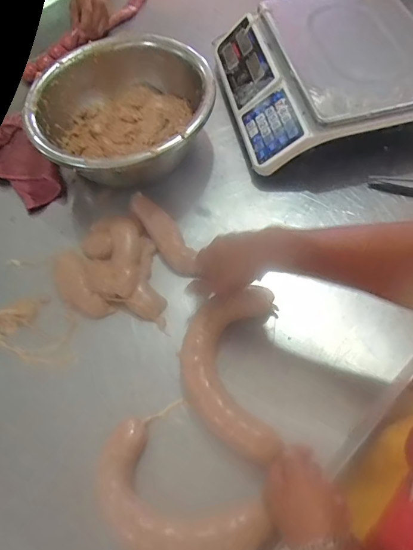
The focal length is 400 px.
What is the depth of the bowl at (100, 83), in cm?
64.5
